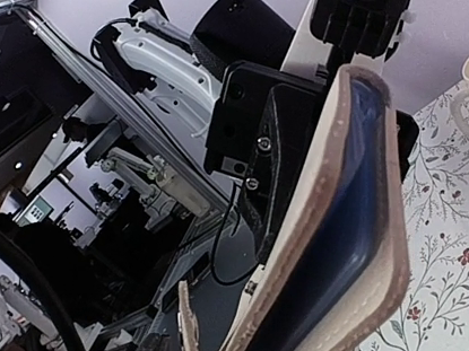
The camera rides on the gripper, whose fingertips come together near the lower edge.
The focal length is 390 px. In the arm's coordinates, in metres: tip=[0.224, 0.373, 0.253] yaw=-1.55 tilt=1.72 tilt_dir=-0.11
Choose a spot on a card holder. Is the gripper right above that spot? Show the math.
Card holder: at (350, 173)
Going straight down, the gripper lands: below the picture
Offset right in the picture ≈ 0.051 m
Offset up in the picture ≈ -0.017 m (measured parallel to the ground, though from here the point appears above the landing spot)
Picture right, in the arm's axes = (cos(yaw), sin(yaw)) = (cos(-1.55), sin(-1.55)) = (0.021, -1.000)
Picture up, in the arm's axes = (-sin(yaw), cos(yaw)) = (1.000, 0.021)
Move = offset right * picture right + offset up * picture up = 0.051 * (0.021, -1.000) + (-0.017) * (1.000, 0.021) = (-0.016, -0.051) m
Target = tip + move = (0.224, 0.373) + (-0.016, -0.051) = (0.208, 0.322) m
Length of the move = sqrt((-0.016)^2 + (-0.051)^2) = 0.053 m
Lined up (within 0.02 m)? 0.053 >= 0.02, so no
